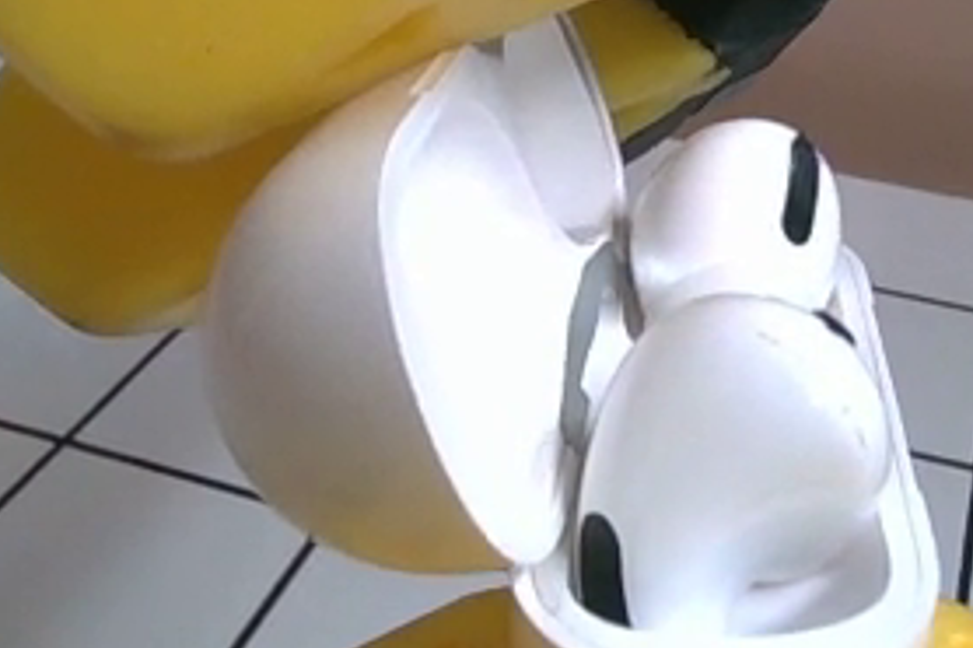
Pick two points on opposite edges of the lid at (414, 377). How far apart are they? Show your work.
Real span ≈ 2.4 cm
Endpoints: (414, 78), (414, 569)
Apparent span = 569 - 78 = 491 px
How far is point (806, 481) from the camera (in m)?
0.065
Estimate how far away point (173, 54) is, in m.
0.067
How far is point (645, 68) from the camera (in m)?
0.124
